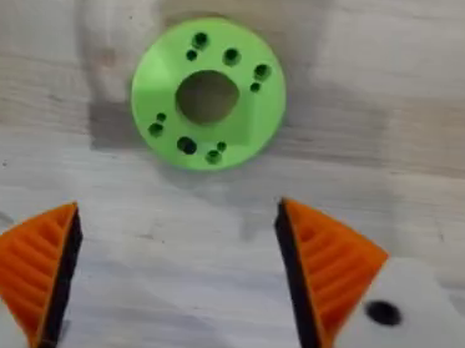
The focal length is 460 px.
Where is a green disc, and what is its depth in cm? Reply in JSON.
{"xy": [210, 54], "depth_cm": 25.1}
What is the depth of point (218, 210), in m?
0.320
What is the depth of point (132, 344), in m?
0.390
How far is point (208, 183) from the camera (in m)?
0.311
